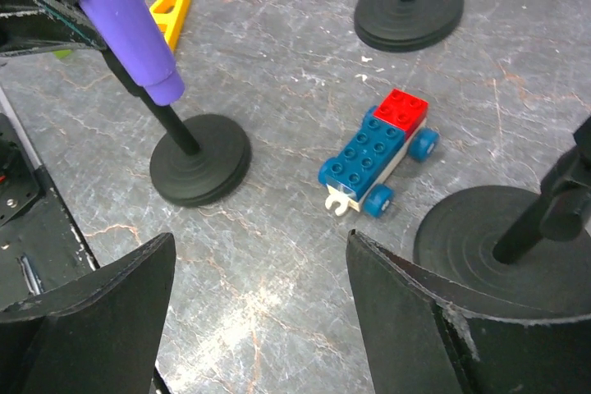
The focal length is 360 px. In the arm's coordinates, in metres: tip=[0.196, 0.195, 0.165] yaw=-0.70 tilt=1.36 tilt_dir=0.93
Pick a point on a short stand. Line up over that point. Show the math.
Short stand: at (400, 25)
Spot straight below the gripper: (317, 303)
Offset right in the picture ~ 0.106 m
Offset up in the picture ~ 0.267 m
Picture right, in the arm's axes = (cos(yaw), sin(yaw)) = (cos(-0.70), sin(-0.70)) = (0.765, -0.644)
Picture up, in the arm's axes = (-sin(yaw), cos(yaw)) = (0.644, 0.765)
Move = offset right * picture right + offset up * picture up = 0.106 * (0.765, -0.644) + 0.267 * (0.644, 0.765) = (0.253, 0.136) m
New position = tip + move = (0.196, 0.195) + (0.253, 0.136) = (0.449, 0.331) m
Length of the move = sqrt(0.253**2 + 0.136**2) = 0.287 m
Lined up before the move (within 0.02 m)? 0.287 >= 0.02, so no
